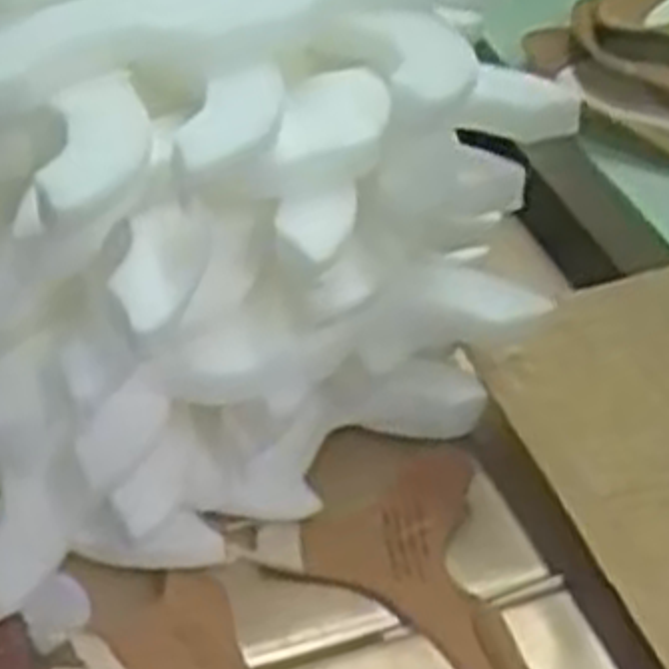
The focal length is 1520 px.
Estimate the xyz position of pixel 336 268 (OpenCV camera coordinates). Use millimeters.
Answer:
(1, -22, 505)

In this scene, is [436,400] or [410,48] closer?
[410,48]

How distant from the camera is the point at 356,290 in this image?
1.704ft

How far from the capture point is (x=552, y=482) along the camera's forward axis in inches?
22.44

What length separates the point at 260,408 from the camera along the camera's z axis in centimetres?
53.2

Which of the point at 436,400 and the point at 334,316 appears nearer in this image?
the point at 334,316

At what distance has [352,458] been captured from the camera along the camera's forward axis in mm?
602

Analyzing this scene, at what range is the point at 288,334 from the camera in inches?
20.53

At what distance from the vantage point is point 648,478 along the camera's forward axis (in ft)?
1.858

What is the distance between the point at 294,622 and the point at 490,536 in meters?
0.082

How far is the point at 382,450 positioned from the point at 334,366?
8.2 centimetres

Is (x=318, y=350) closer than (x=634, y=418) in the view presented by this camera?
Yes

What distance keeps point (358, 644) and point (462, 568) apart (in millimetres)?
50

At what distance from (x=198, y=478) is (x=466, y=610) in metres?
0.107

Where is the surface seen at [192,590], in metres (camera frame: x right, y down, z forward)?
(-0.050, 0.090, 0.546)

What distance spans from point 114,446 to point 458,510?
13.6 cm

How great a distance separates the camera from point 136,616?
53.9 centimetres

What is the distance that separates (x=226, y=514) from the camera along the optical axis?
0.566 metres

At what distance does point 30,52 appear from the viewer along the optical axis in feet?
1.633

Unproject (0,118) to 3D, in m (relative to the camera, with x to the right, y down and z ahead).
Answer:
(-0.109, -0.070, 0.489)

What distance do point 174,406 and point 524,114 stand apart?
0.529ft
